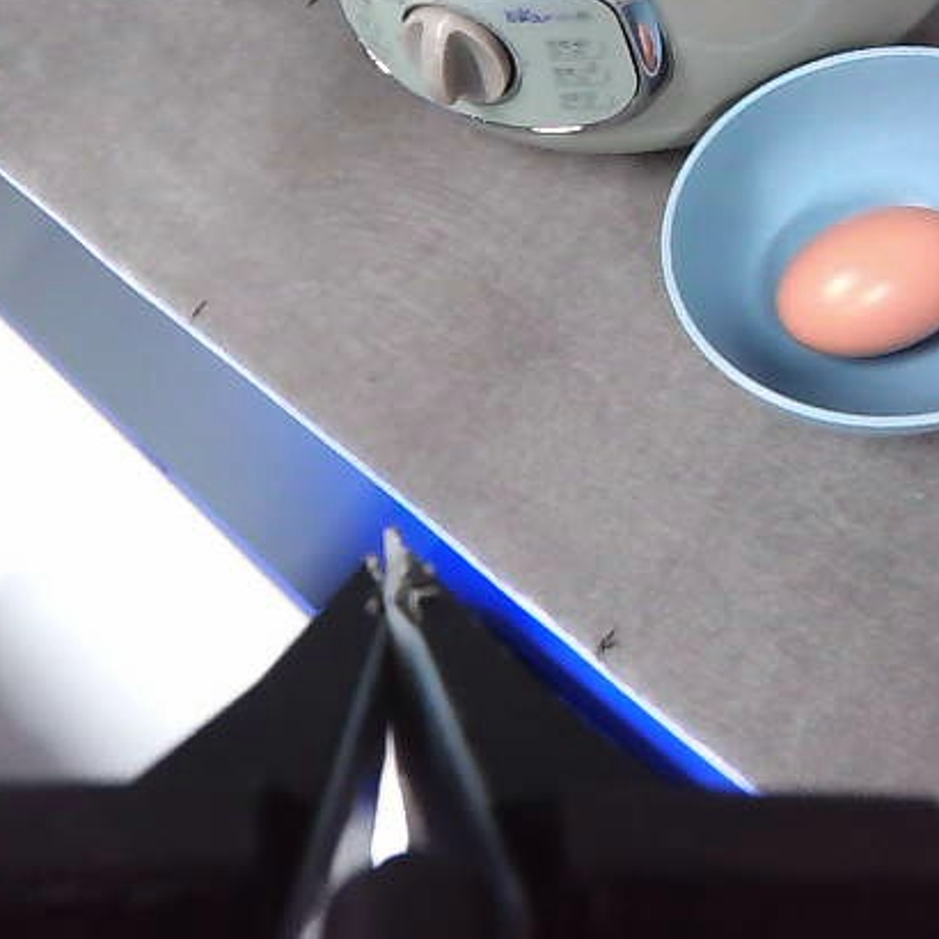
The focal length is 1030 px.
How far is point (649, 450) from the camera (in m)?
0.35
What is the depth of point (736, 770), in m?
0.31
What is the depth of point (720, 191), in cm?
33.4
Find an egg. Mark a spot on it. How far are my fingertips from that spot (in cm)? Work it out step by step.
Where the fingertips would meet: pixel (393, 585), depth ≈ 13.4 cm
Egg: pixel (882, 280), depth ≈ 30.4 cm
Forward = object depth - fingertip depth = 30.4 - 13.4 = 17.0 cm
Right of the fingertips ≈ 14.3 cm
Down from the fingertips ≈ -5.7 cm
Total distance = sqrt(forward^2 + right^2 + down^2) = sqrt(17.0^2 + 14.3^2 + (-5.7)^2) = 22.9 cm
